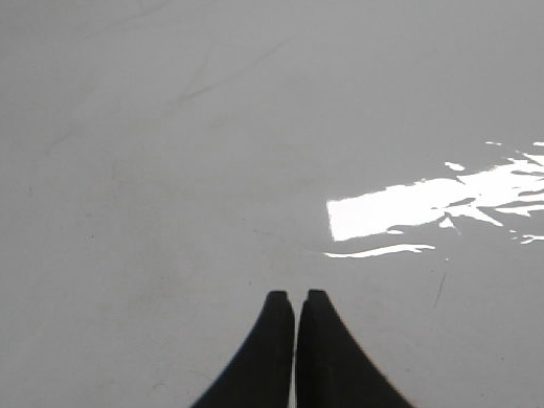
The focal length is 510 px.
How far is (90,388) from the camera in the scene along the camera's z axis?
0.24 m

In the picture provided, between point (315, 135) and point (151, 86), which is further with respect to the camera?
point (151, 86)

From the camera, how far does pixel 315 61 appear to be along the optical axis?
11.93 inches

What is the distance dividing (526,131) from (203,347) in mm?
194

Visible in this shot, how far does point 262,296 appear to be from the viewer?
245 mm

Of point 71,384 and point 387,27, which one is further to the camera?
point 387,27

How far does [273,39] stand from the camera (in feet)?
1.03

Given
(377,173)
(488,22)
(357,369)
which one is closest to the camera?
(357,369)

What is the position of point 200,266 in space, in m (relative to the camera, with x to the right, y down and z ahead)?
(-0.035, 0.030, 0.256)

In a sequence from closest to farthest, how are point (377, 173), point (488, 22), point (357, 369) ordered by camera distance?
1. point (357, 369)
2. point (377, 173)
3. point (488, 22)

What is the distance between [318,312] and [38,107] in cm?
27.5

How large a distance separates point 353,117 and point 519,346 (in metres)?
0.14

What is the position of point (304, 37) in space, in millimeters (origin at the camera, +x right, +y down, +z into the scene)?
(20, -102, 312)

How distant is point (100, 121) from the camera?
0.31m

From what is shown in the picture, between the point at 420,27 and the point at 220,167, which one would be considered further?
the point at 420,27

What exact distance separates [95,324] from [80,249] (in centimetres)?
4.1

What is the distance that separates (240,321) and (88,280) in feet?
0.26

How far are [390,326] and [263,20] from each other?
0.20 meters

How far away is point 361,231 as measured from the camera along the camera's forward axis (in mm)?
252

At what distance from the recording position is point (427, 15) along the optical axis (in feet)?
1.00

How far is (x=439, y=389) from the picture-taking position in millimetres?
215

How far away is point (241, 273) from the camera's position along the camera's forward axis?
25.1 cm

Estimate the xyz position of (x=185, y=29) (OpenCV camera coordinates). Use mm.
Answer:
(-55, -111, 329)
